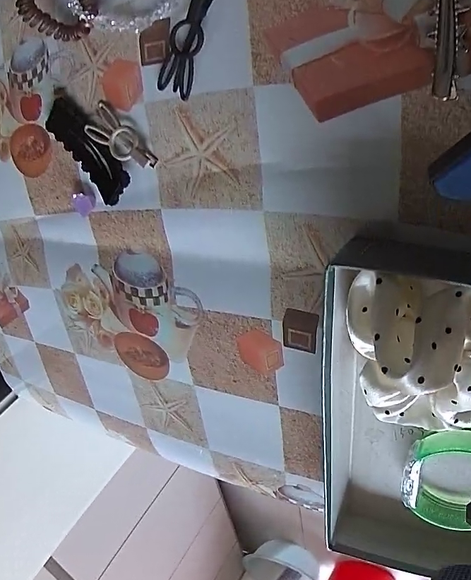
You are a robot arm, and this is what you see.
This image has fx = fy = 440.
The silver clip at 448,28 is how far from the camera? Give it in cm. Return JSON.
{"estimate_cm": 13}
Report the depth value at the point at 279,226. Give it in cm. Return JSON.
{"estimate_cm": 21}
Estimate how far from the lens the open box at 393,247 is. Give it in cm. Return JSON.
{"estimate_cm": 18}
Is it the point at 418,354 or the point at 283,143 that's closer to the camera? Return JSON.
{"estimate": "point at 418,354"}
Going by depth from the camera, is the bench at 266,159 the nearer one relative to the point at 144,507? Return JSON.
{"estimate": true}
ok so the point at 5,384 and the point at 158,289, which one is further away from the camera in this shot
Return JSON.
{"estimate": "point at 5,384"}
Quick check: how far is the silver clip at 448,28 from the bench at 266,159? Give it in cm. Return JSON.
{"estimate_cm": 10}
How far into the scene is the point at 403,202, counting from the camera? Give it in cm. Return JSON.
{"estimate_cm": 18}
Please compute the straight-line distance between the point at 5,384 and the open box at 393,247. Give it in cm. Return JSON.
{"estimate_cm": 54}
